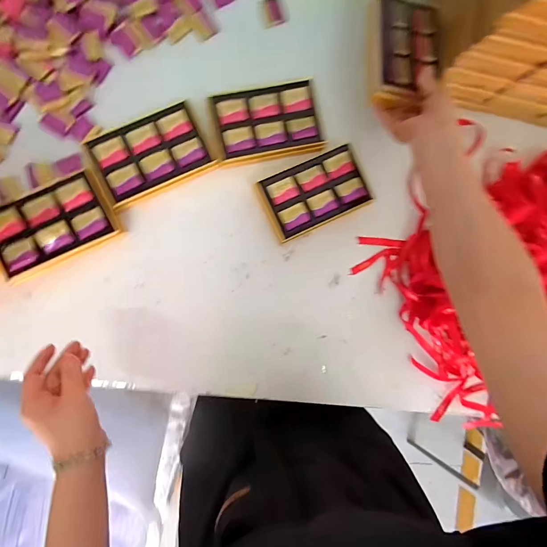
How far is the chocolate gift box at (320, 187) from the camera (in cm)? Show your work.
Endpoints: (267, 214), (361, 172)
Physical size ~ 16.1 cm
Size in the image = sqrt((361 - 267)**2 + (214 - 172)**2) = 103 px
Focal length ~ 340 px
Distance = focal length * physical size / size in the image = 340 * 16.1 / 103 = 53.1 cm
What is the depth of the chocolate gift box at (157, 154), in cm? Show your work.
Endpoints: (98, 176), (200, 131)
Physical size ~ 16.1 cm
Size in the image = sqrt((200 - 98)**2 + (176 - 131)**2) = 111 px
Distance = focal length * physical size / size in the image = 340 * 16.1 / 111 = 49.3 cm
